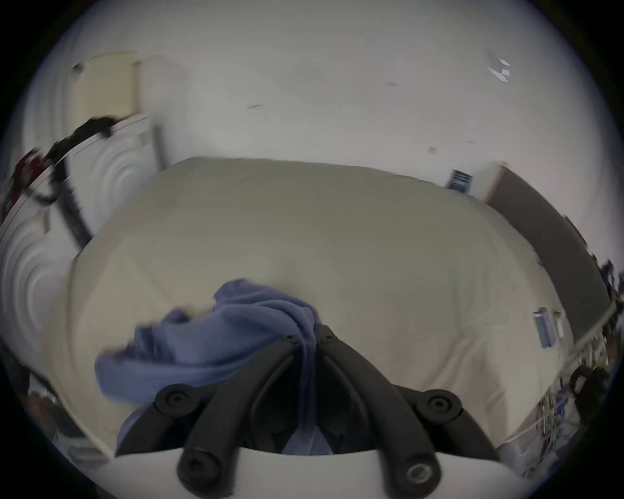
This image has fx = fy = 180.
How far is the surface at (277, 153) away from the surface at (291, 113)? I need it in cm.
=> 22.0cm
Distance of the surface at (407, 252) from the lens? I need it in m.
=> 0.408m
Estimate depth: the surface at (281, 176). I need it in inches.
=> 25.4in
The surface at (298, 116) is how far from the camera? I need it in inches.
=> 28.7in
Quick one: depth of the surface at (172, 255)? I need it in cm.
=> 32.9cm
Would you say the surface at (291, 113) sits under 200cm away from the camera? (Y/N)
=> Y
